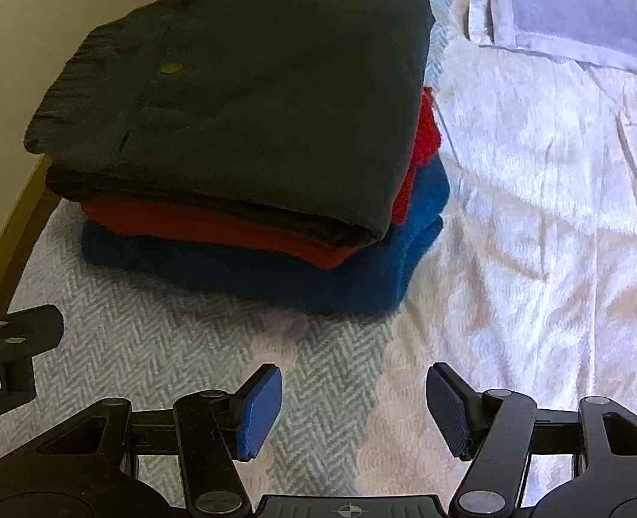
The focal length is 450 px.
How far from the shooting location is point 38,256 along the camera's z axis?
1.310 feet

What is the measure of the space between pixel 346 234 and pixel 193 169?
0.317 feet

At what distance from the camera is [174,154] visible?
255 mm

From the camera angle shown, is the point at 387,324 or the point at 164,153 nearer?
the point at 164,153

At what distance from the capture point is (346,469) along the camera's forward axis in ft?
1.01

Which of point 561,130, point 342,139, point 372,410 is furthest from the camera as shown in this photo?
point 561,130

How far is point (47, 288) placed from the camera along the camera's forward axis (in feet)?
1.26

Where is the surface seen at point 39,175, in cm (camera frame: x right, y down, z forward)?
(-94.5, -28.1, 127.8)

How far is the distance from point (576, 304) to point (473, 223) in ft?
0.41

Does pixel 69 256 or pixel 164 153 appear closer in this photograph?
pixel 164 153

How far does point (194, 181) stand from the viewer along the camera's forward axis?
24.9cm

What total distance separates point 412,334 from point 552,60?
40.6 cm

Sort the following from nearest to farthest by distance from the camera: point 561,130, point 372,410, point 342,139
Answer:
point 342,139, point 372,410, point 561,130

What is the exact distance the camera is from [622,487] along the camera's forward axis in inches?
2.01

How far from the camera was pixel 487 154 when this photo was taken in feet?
1.41

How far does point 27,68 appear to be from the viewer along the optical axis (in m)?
1.14

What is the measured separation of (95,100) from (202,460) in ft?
1.01

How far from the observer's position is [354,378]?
0.34m

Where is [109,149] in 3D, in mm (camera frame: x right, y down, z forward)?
(-137, -71, 263)

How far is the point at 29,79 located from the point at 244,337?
1371 mm

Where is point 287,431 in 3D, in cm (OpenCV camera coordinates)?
(-2.5, 13.2, 32.5)

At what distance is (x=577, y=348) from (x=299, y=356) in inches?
9.57

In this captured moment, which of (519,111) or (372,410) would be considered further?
(519,111)
